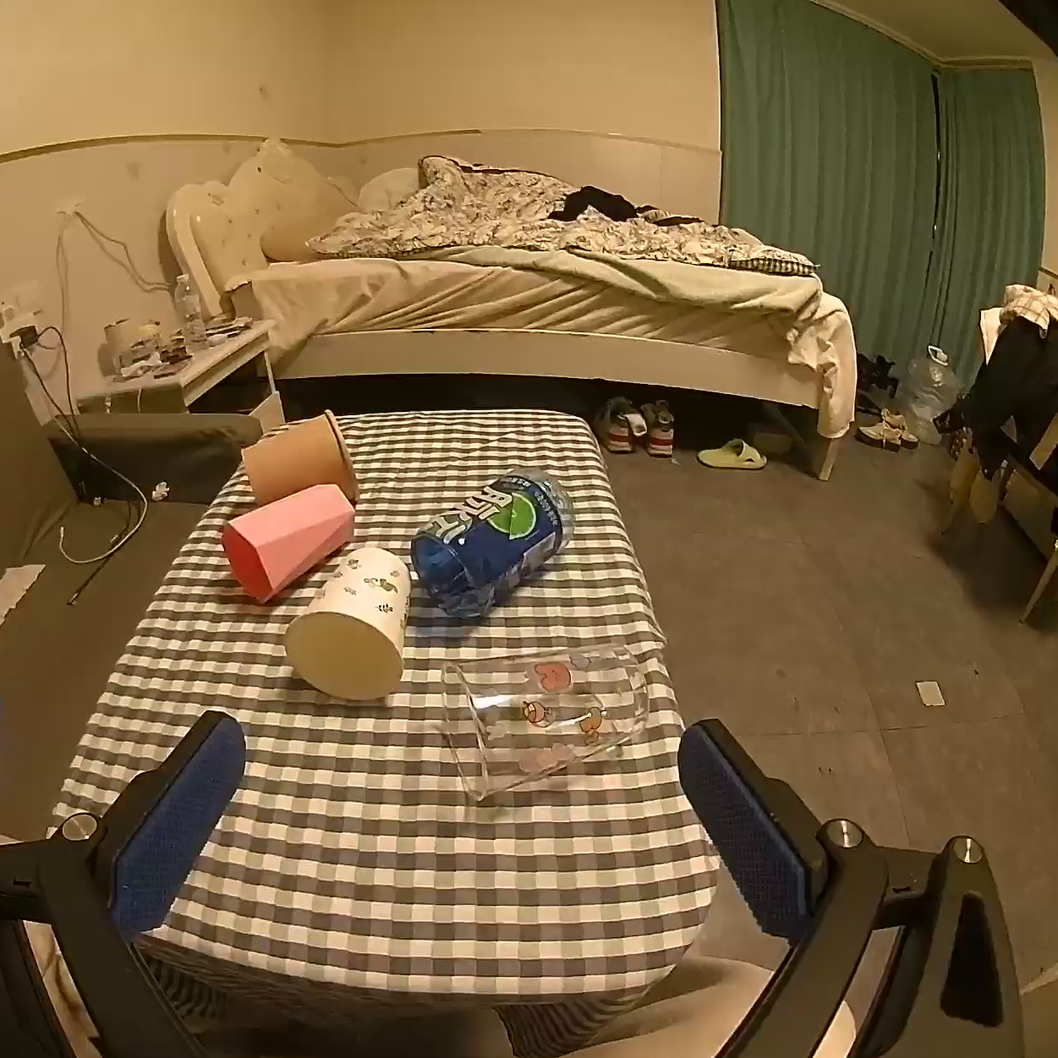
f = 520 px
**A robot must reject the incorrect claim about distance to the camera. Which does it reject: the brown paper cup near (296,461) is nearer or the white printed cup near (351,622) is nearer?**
The brown paper cup is nearer.

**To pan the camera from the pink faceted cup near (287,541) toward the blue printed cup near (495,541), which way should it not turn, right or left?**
Left.

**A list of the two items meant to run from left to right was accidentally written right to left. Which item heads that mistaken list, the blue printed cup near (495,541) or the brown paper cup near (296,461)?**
The blue printed cup.

